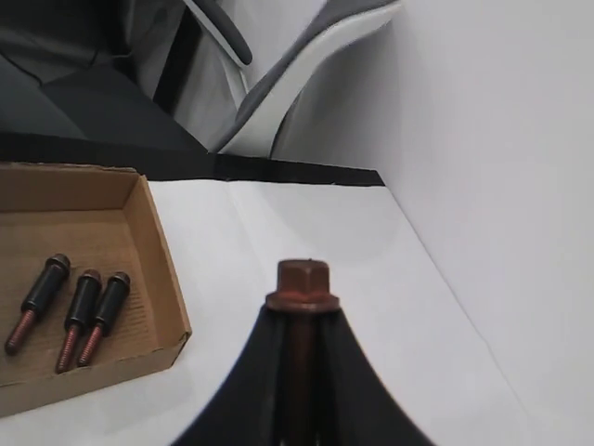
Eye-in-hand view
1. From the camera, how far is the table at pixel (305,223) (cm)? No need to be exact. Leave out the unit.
52
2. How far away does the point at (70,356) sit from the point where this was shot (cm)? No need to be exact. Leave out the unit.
30
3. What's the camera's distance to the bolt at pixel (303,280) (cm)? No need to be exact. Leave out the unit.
10
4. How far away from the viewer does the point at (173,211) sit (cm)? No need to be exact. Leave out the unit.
44
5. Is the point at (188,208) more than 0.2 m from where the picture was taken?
yes
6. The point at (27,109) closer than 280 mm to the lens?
no
